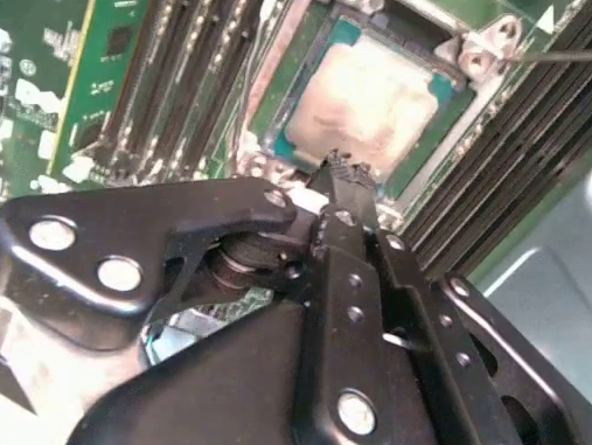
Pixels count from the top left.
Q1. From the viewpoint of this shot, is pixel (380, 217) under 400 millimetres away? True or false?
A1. true

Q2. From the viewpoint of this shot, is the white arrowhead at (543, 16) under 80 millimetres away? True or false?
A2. false

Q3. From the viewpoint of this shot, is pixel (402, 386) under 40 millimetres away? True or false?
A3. false

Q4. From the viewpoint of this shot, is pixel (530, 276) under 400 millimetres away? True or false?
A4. true

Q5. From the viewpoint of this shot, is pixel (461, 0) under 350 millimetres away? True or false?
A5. true

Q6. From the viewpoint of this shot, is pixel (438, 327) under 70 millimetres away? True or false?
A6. false

